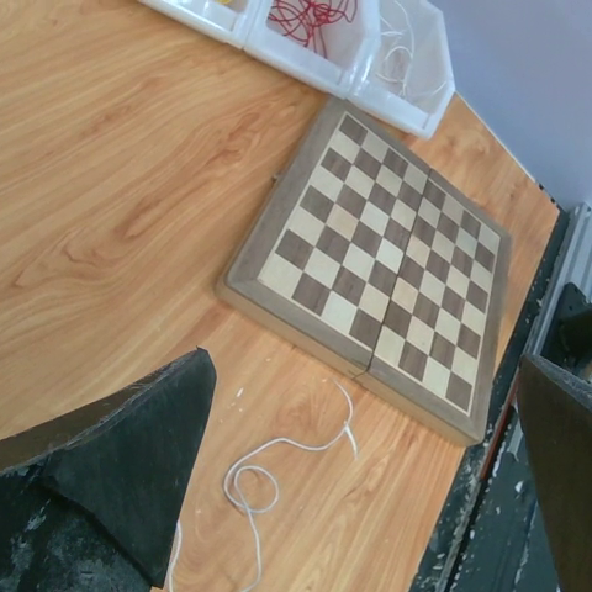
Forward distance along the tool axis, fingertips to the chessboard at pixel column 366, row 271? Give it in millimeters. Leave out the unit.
260
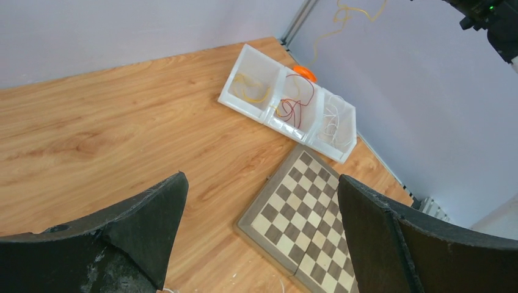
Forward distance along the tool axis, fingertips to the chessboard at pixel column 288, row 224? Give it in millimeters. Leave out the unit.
138
